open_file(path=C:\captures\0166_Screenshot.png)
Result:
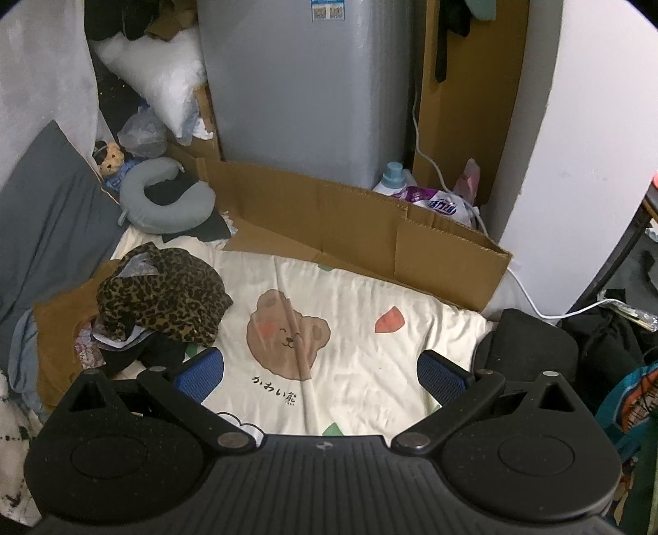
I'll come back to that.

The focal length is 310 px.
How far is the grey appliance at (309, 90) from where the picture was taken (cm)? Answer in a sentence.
The z-distance from the camera to the grey appliance at (309, 90) is 56.3 cm.
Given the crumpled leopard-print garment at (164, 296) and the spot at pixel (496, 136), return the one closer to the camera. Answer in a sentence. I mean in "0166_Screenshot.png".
Looking at the crumpled leopard-print garment at (164, 296) and the spot at pixel (496, 136), the camera sits closer to the crumpled leopard-print garment at (164, 296).
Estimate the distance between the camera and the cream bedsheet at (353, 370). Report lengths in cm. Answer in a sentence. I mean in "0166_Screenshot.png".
By my estimate, the cream bedsheet at (353, 370) is 59.7 cm from the camera.
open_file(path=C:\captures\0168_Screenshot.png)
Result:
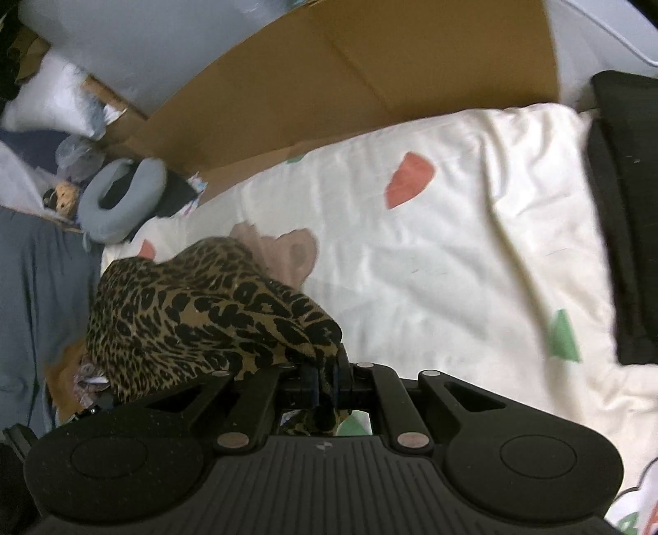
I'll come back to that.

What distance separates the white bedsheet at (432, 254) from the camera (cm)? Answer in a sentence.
Measured from the camera, the white bedsheet at (432, 254) is 27.7 cm away.
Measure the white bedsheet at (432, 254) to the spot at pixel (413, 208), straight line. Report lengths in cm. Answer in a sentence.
The white bedsheet at (432, 254) and the spot at pixel (413, 208) sit about 6.1 cm from each other.
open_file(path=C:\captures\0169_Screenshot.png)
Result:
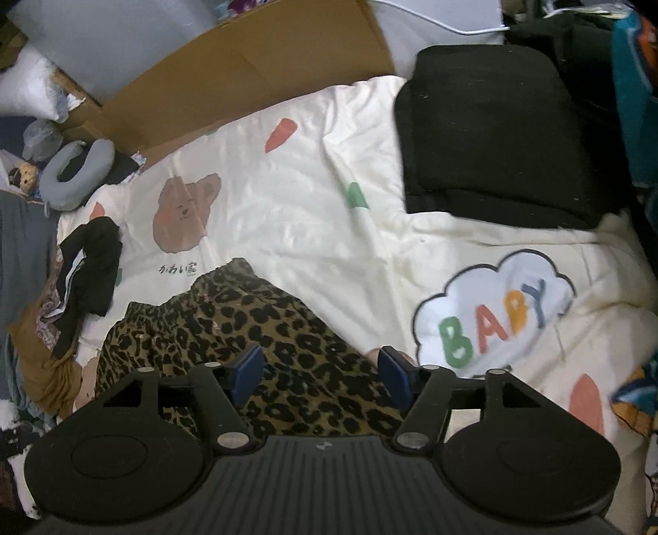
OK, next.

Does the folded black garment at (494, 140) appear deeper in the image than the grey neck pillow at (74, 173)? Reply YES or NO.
NO
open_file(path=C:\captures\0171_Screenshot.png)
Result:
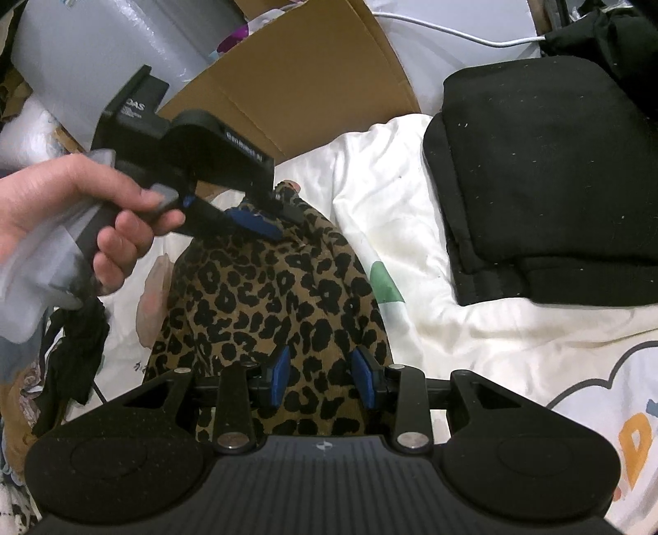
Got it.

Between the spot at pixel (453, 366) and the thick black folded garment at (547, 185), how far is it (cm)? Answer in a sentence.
The thick black folded garment at (547, 185) and the spot at pixel (453, 366) sit about 12.9 cm from each other.
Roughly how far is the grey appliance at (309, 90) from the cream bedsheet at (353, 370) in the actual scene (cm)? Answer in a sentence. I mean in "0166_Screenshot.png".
The distance separating the grey appliance at (309, 90) and the cream bedsheet at (353, 370) is roughly 58.6 cm.
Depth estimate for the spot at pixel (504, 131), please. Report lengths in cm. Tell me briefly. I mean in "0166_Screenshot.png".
The depth of the spot at pixel (504, 131) is 64.2 cm.
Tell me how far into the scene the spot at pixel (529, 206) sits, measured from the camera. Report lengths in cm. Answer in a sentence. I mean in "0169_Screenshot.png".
Looking through the camera, the spot at pixel (529, 206) is about 26.1 cm away.
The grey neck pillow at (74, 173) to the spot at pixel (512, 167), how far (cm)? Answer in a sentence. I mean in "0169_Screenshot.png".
The 3D distance between the grey neck pillow at (74, 173) and the spot at pixel (512, 167) comes to 103.0 cm.
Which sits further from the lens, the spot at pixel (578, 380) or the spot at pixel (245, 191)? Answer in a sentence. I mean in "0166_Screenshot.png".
Depth comparison of the spot at pixel (245, 191) and the spot at pixel (578, 380): the farther is the spot at pixel (245, 191).
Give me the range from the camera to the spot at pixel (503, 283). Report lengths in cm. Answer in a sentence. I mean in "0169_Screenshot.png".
Relative to the camera, the spot at pixel (503, 283) sits at a depth of 26.4 cm.
